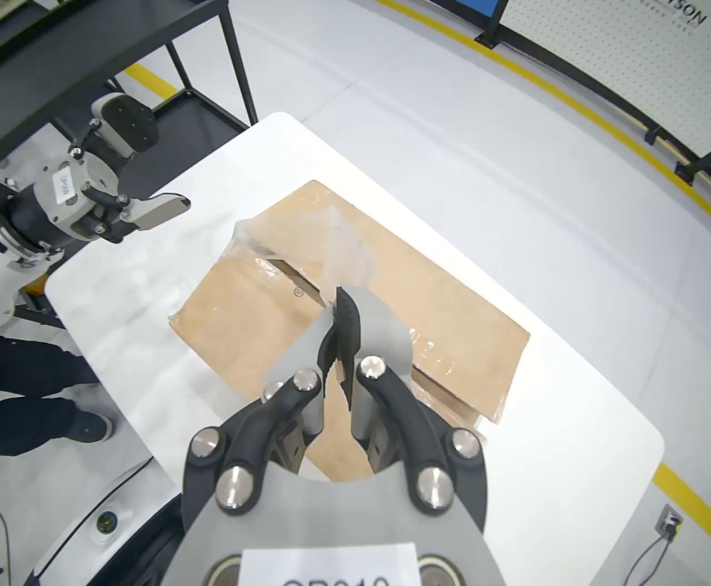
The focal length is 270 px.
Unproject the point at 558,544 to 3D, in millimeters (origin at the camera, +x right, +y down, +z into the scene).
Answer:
(318, 359, 357)

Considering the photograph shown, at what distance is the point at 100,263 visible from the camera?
475 mm

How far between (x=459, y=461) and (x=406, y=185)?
1.401m

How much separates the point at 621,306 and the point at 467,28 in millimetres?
2056

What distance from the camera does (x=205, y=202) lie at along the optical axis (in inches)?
20.60

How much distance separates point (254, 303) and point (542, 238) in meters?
1.443

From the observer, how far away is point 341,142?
1.380 m

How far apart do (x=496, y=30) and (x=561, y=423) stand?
2378 millimetres

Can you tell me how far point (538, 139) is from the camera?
1.420m

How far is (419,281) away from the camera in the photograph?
30.0cm

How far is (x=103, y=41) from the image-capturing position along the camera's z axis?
46.5 centimetres

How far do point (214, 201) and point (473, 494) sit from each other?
0.588 m

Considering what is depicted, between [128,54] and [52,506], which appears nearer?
[128,54]

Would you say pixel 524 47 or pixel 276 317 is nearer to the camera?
pixel 276 317

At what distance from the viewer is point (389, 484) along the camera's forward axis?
2.50 inches

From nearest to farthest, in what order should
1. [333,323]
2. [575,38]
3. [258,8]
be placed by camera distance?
[333,323] < [575,38] < [258,8]

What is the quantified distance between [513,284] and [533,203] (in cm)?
48.6

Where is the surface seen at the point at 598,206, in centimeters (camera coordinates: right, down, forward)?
(134.4, -47.3, 129.4)

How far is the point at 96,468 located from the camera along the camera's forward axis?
951 millimetres

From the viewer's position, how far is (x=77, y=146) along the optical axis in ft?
0.752

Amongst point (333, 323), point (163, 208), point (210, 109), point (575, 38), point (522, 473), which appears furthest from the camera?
point (575, 38)

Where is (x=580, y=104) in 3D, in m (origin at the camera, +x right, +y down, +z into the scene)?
(1.515, -1.218, 1.516)

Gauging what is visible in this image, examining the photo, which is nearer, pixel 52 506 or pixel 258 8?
pixel 52 506
